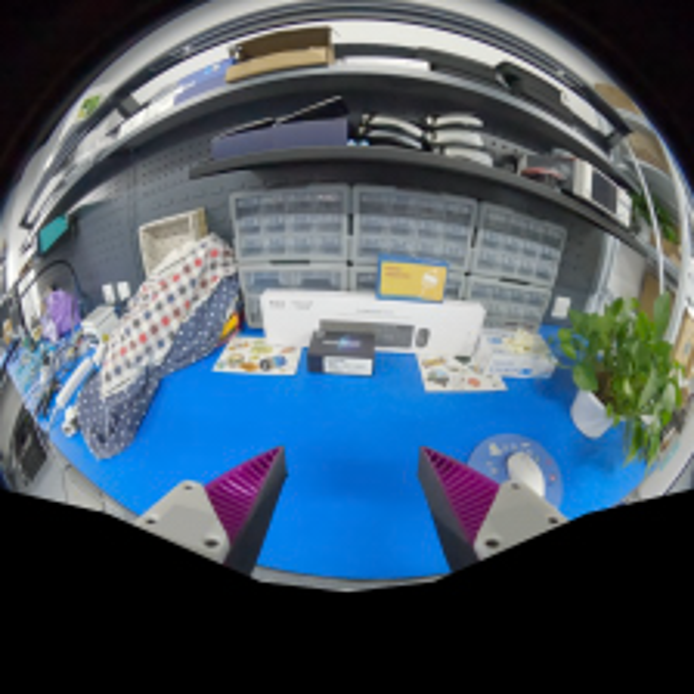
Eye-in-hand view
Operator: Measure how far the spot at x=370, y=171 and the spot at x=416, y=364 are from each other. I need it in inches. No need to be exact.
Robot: Approximately 20 in.
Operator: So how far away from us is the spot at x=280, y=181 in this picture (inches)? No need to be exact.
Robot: Its depth is about 25 in.
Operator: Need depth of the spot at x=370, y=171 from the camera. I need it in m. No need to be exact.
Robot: The spot at x=370, y=171 sits about 0.61 m away.
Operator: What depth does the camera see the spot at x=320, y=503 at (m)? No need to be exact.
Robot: About 0.35 m from the camera.
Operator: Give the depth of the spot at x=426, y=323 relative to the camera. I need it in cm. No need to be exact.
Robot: It's roughly 61 cm from the lens.
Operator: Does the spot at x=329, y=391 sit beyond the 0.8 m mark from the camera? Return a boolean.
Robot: False
